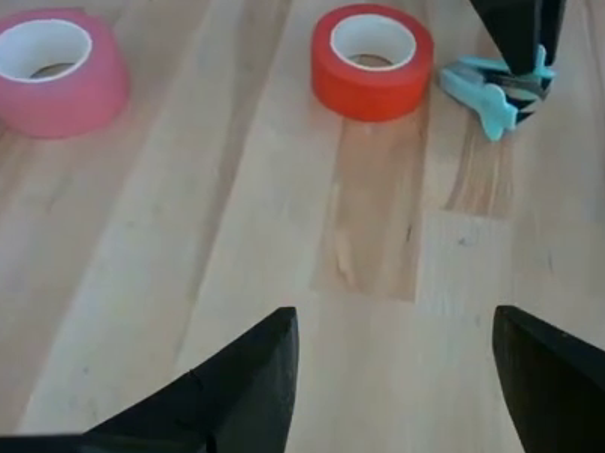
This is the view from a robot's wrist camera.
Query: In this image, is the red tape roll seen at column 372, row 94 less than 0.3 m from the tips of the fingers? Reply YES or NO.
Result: YES
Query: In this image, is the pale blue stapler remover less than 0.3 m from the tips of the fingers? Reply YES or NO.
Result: YES
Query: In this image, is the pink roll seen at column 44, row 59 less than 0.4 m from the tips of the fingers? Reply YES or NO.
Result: YES
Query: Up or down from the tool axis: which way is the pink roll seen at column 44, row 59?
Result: up
